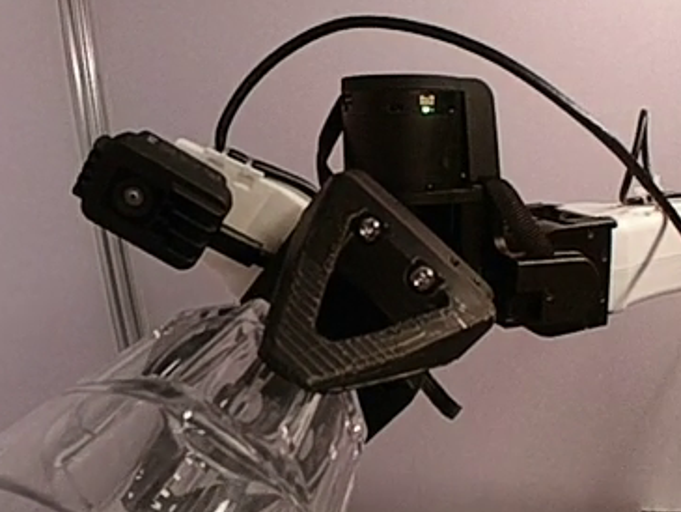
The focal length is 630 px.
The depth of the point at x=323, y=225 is 0.180 m.
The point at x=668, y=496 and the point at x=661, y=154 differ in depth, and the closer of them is the point at x=661, y=154.
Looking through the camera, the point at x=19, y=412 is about 0.674 m away.
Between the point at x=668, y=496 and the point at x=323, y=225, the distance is 0.771 m.
